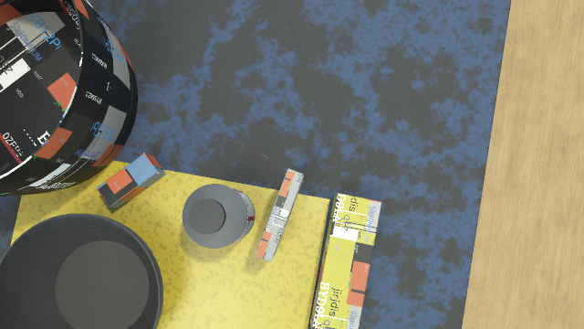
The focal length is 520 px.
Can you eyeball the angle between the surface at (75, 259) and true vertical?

Around 90°.

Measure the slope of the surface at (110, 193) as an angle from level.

Around 0°.

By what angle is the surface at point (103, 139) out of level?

Around 87°.

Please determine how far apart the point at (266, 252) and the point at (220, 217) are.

Around 5.8 cm.

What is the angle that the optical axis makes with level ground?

Around 85°.

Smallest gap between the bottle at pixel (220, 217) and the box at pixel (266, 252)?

Around 1.9 cm.

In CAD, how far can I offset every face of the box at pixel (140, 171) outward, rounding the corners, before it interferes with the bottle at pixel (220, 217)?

Around 5.3 cm.

